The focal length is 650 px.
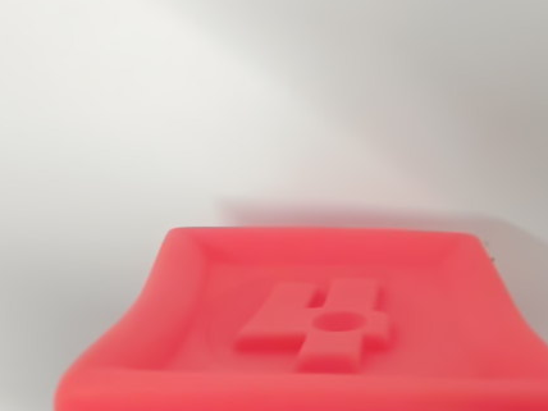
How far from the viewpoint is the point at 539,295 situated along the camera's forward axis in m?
0.135

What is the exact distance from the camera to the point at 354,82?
12.8 cm

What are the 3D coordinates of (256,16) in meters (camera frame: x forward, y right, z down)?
(0.127, -0.003, -0.036)

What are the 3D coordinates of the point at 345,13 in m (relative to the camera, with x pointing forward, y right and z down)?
(0.125, 0.014, -0.037)

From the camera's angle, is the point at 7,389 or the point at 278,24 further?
the point at 7,389

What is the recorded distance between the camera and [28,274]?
0.144 metres

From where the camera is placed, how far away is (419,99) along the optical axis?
0.128m

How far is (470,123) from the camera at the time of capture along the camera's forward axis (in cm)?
12.8

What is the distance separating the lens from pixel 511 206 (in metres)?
0.131

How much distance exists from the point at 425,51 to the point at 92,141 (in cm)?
6.9

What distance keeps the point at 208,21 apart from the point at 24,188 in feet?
0.168

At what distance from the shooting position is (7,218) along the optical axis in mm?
142

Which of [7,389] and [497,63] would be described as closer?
[497,63]

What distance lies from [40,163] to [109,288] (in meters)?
0.030

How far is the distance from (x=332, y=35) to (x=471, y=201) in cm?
4.4

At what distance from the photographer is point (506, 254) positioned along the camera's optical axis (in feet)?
0.439

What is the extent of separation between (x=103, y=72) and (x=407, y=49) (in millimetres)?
60

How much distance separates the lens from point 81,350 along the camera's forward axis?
148 mm

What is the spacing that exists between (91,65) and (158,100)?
1.4cm

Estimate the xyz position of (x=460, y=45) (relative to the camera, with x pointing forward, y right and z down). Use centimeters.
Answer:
(12.5, 3.6, -3.1)

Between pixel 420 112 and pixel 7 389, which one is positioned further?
pixel 7 389
